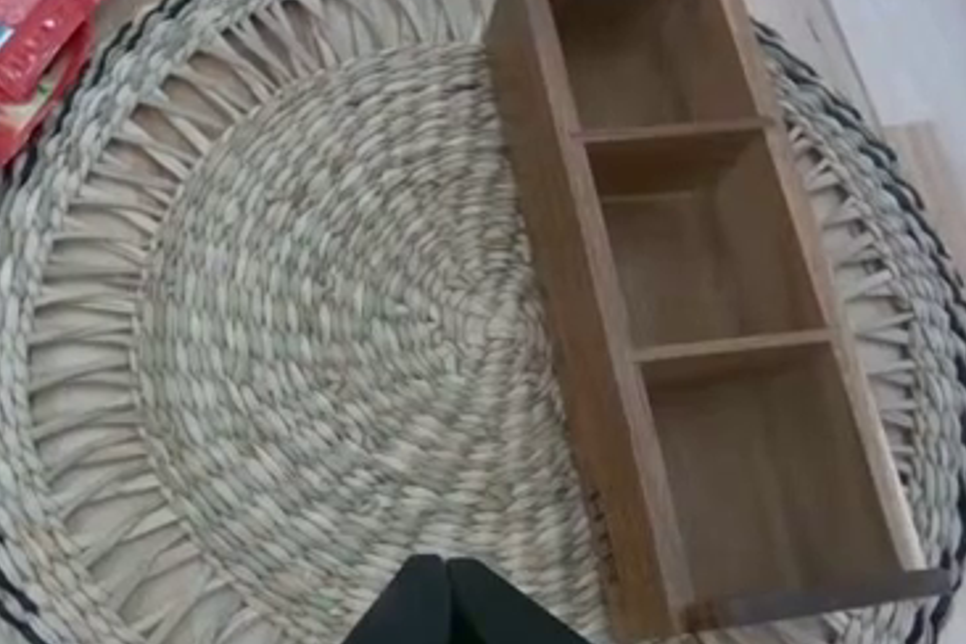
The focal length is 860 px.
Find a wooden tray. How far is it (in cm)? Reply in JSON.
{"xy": [719, 405], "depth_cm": 30.0}
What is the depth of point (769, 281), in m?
0.293
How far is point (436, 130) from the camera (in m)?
0.337
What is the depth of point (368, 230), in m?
0.322
